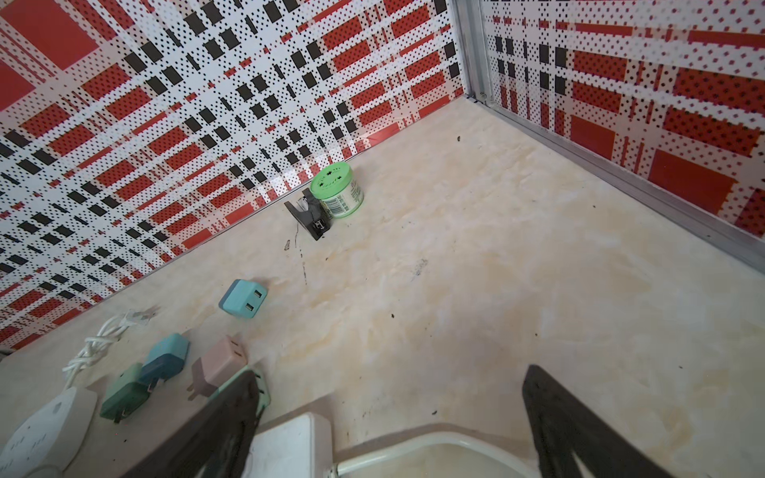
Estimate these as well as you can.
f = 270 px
**Which sideways move, left or right, lines the gripper up with the blue socket block @ x=243, y=299?**
left

**Based on this photo, does the pink charger appear left of the end effector? Write 1 for yes and 0 for no.**
1

**Would 7 centimetres of travel straight ahead put the fingertips further forward than the pink charger? Write 1 for yes and 0 for no.**
0

